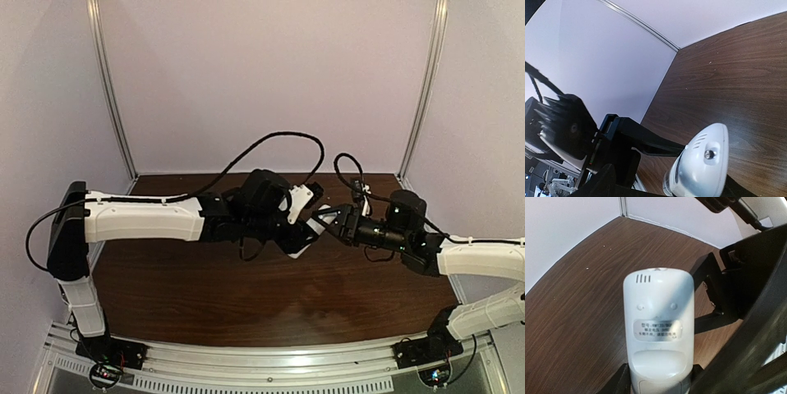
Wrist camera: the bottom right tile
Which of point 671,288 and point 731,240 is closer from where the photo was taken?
point 671,288

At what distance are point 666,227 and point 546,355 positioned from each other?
2.020 ft

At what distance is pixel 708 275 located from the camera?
0.346 ft

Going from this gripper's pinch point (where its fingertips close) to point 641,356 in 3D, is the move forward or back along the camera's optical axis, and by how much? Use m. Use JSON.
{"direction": "back", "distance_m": 0.017}

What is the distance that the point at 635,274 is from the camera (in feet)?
0.265

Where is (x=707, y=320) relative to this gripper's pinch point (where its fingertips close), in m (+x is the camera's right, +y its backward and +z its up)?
(0.039, -0.017, 0.036)

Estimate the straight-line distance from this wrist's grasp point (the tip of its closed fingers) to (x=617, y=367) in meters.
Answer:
0.197

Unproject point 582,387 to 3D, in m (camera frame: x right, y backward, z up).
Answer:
(-0.161, -0.218, -0.184)

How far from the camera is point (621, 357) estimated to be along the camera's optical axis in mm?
260

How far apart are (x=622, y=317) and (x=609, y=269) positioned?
0.165 metres

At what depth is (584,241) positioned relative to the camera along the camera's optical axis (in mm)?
461

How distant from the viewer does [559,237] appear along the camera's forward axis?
383mm

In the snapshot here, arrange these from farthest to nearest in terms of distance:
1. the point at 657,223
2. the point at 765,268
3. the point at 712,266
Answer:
the point at 657,223, the point at 712,266, the point at 765,268

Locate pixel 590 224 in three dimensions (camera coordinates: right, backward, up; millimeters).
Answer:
(-296, -478, 321)

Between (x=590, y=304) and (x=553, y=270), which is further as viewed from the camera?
(x=553, y=270)

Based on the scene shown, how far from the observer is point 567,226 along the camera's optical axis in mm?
388

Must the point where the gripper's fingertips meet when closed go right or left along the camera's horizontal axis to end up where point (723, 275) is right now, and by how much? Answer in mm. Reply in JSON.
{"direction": "right", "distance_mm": 54}

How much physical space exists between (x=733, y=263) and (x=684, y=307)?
6.7cm

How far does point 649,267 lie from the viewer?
15.29 inches

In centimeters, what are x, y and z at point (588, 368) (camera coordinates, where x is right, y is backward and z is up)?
(-15.1, -24.1, -14.6)

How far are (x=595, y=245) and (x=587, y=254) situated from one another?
2.13 inches

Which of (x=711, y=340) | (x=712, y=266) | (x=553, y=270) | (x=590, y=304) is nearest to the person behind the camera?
(x=712, y=266)

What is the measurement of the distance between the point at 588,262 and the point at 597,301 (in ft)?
0.528

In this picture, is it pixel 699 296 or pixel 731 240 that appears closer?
pixel 699 296

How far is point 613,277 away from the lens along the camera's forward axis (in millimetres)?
366

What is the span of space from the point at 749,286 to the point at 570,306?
382 mm

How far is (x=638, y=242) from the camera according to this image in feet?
1.489
